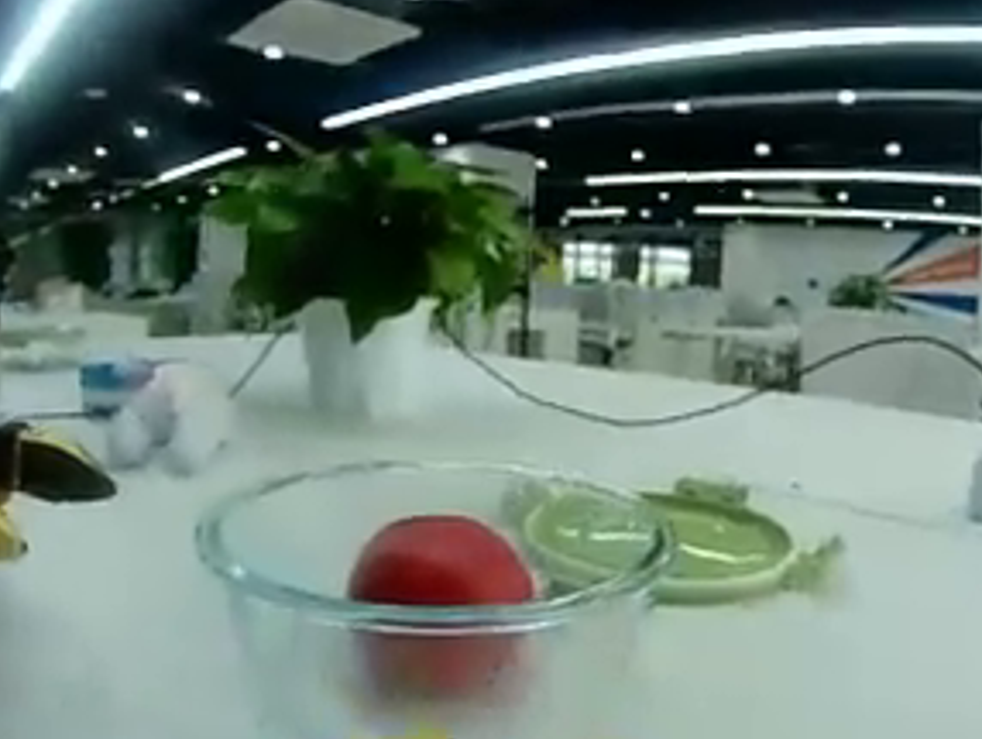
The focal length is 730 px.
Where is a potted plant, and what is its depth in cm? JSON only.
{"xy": [372, 238], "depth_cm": 70.6}
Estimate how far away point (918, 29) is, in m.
3.483
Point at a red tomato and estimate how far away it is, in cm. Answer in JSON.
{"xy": [427, 558], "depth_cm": 24.7}
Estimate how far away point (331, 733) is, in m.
0.208
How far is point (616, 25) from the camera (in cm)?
424.7
